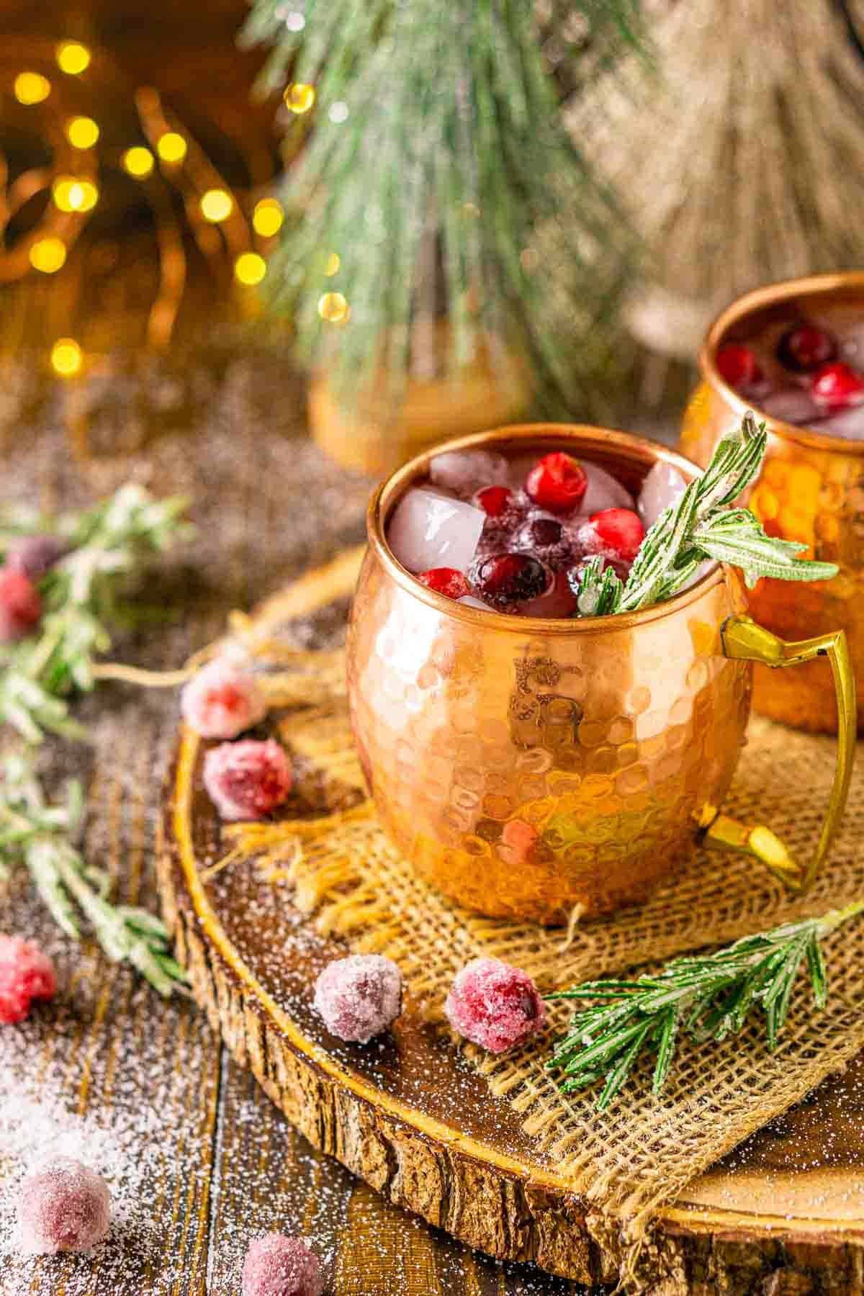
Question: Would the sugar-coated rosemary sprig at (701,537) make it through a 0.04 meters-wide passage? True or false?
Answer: true

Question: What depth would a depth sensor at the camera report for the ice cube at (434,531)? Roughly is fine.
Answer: That's 0.49 meters.

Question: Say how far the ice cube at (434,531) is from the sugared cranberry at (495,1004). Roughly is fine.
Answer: 0.10 meters or so.

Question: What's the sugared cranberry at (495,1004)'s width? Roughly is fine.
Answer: My estimate is 0.02 meters.

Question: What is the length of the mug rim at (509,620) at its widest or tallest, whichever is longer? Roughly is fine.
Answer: It's about 0.08 meters long.

